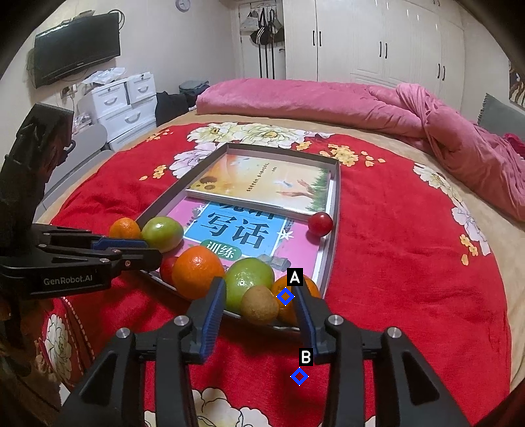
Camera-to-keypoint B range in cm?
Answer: 12.8
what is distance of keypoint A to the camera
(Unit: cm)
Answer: 13.9
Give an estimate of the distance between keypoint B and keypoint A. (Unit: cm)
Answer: 7.2
